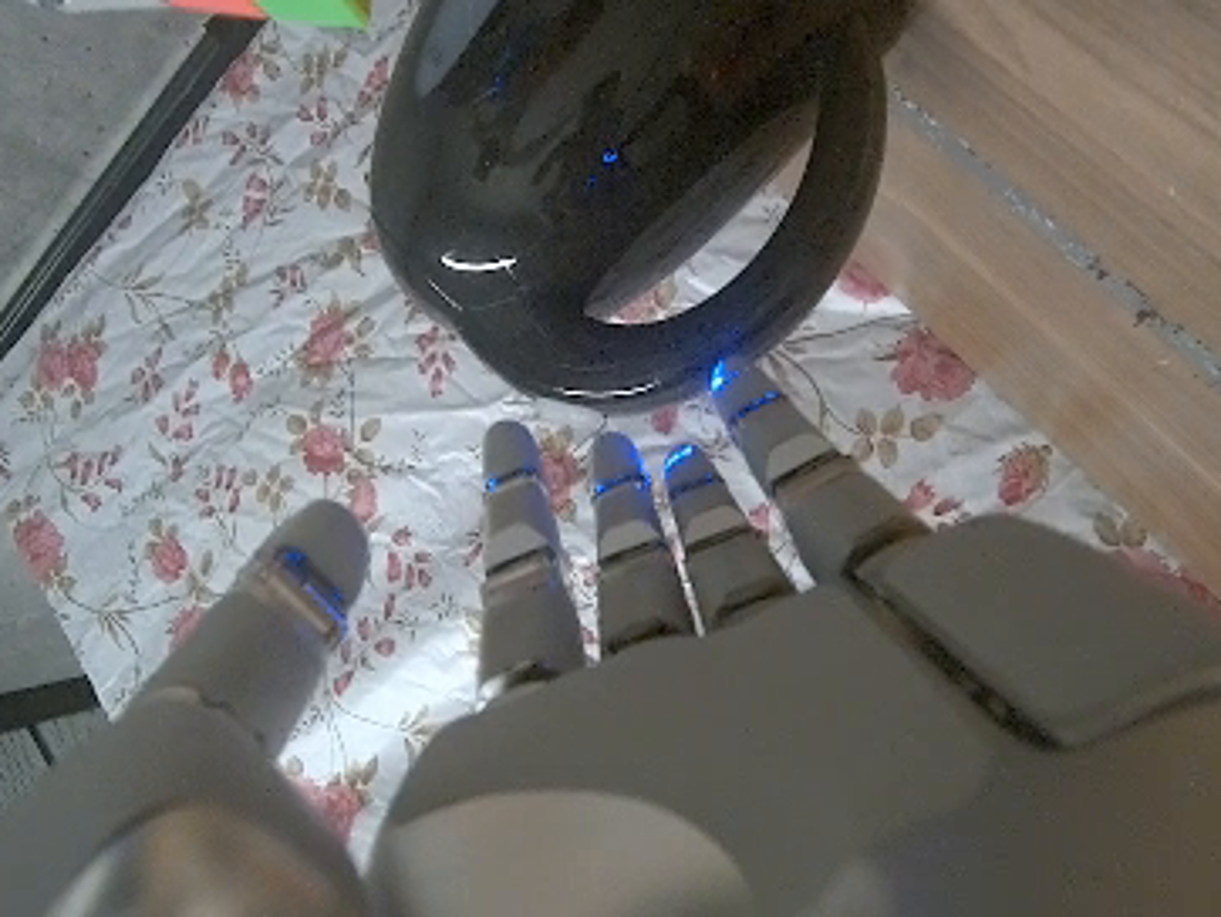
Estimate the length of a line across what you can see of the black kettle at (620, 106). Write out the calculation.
Physical span ≈ 17.7 cm
Endpoints: (397, 71), (883, 149)
Span in pixels = sqrt((883 - 397)^2 + (149 - 71)^2) = 492 px
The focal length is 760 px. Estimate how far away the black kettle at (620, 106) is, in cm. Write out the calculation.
Depth = focal length * physical span / span in pixels = 760 * 17.7 / 492 = 27.3 cm
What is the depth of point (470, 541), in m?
0.683
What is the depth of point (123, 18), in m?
0.824
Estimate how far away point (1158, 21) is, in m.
0.200
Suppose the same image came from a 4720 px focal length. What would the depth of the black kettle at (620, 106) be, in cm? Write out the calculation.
Depth = focal length * physical span / span in pixels = 4720 * 17.7 / 492 = 169.8 cm
